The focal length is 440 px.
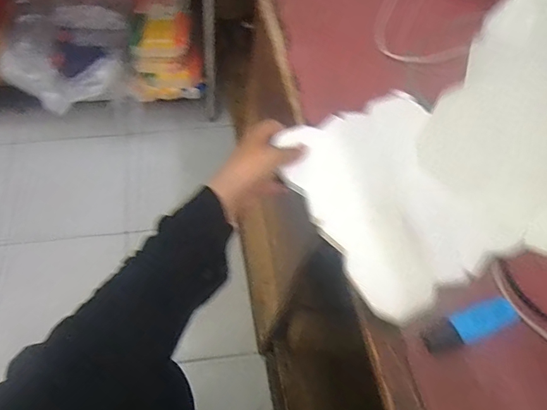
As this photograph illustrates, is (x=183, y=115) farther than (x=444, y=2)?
Yes

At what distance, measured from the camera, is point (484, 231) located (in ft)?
1.761

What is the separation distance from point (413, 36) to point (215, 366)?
93.9 centimetres

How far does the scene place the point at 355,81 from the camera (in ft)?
2.166

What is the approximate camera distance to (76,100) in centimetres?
126.7

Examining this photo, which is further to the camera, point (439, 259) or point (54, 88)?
point (54, 88)

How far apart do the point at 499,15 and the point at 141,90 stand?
112.0 cm

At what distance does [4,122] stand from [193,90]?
2.215 ft

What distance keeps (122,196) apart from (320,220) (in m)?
1.129

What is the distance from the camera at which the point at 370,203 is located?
531mm

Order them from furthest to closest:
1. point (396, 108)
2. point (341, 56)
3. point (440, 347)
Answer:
1. point (341, 56)
2. point (396, 108)
3. point (440, 347)

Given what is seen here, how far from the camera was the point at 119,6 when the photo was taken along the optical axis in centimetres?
133.8

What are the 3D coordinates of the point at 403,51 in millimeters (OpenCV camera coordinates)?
(198, -238, 687)

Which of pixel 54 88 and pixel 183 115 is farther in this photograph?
pixel 183 115

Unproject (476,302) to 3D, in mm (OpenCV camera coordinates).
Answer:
(211, 101, 497)

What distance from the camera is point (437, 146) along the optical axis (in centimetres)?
43.1

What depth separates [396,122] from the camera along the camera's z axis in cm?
59.8

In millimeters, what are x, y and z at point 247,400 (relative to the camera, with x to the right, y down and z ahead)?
(-69, 493, 1140)

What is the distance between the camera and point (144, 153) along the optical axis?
142.3 centimetres

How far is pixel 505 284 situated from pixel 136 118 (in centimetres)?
115.7

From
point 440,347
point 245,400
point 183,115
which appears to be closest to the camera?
point 440,347

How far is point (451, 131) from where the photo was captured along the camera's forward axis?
1.378 ft

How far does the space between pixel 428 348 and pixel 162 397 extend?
1.439 ft
